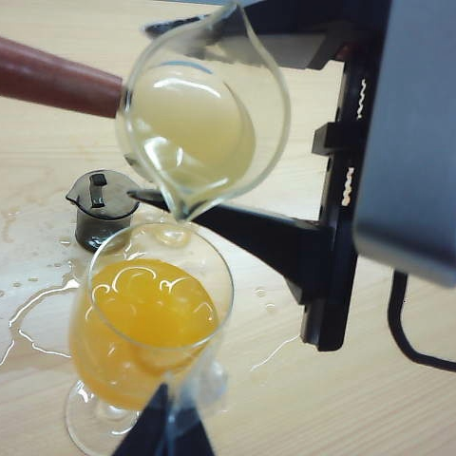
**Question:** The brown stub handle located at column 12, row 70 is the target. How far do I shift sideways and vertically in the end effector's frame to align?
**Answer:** 5.6 centimetres to the left, then 5.6 centimetres up

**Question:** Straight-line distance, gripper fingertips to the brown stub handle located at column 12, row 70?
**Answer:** approximately 11.2 centimetres

